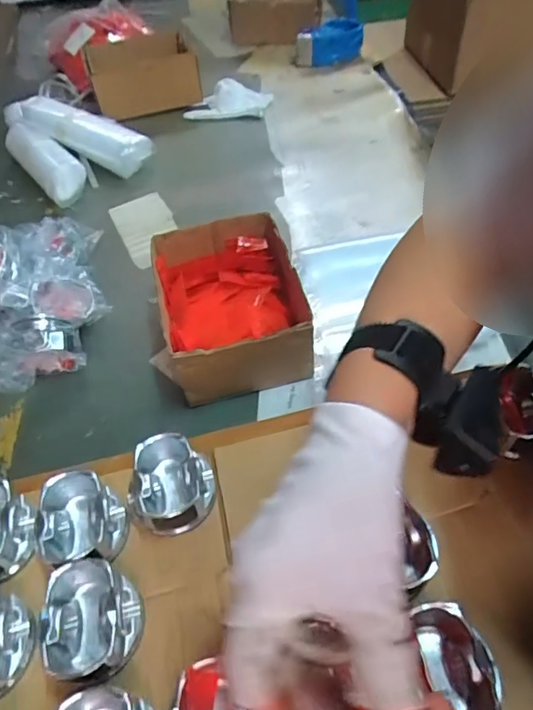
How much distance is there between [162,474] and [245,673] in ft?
0.763

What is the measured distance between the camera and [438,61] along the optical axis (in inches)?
48.04

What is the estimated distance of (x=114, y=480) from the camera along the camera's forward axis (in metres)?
0.434

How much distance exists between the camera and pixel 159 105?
3.403 feet

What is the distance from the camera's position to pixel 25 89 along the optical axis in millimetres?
1324

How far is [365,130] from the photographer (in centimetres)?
86.9

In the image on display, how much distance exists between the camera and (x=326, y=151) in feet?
2.788

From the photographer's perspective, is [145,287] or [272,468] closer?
[272,468]

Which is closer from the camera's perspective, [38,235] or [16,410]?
[16,410]

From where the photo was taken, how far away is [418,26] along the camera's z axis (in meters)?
1.183

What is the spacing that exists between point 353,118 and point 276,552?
858 mm

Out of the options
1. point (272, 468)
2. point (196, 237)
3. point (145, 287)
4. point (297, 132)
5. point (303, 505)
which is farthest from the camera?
point (297, 132)

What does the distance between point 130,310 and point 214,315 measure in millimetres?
157

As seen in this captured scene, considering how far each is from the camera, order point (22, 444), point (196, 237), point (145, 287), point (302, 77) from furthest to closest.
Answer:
point (302, 77) → point (145, 287) → point (196, 237) → point (22, 444)

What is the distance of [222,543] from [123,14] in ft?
3.567

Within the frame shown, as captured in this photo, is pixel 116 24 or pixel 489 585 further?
pixel 116 24

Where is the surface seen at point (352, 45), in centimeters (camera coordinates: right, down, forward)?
(18.3, -65.7, 105.4)

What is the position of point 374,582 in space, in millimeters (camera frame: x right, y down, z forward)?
(47, 99, 217)

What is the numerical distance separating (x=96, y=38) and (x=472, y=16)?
838 mm

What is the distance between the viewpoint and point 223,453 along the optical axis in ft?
1.474

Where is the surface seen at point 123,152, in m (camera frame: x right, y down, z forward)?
(-0.236, -0.333, 0.819)

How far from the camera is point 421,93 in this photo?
163.4 cm

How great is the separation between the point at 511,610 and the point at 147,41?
97.4cm
